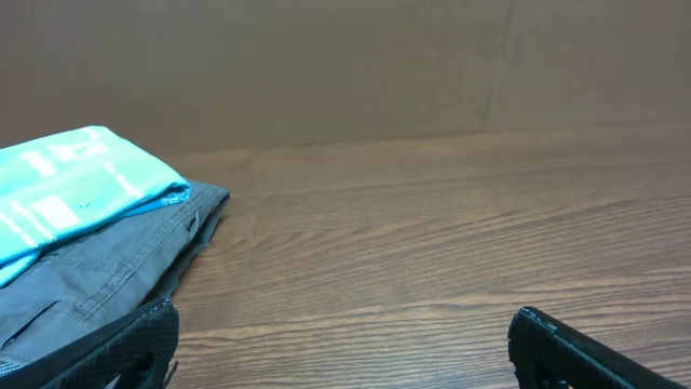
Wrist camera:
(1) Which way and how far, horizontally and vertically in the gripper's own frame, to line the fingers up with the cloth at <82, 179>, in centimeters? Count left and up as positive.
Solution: 24.7, -5.8
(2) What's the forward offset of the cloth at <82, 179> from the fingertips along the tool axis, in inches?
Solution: 8.9
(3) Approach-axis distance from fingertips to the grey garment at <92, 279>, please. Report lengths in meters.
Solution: 0.129
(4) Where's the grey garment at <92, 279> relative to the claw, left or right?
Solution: left
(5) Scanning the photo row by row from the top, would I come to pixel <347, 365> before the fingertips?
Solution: no
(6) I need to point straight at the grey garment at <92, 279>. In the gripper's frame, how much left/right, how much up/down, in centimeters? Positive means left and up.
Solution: 18.5, -9.4
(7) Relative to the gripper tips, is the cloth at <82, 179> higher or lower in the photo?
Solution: higher
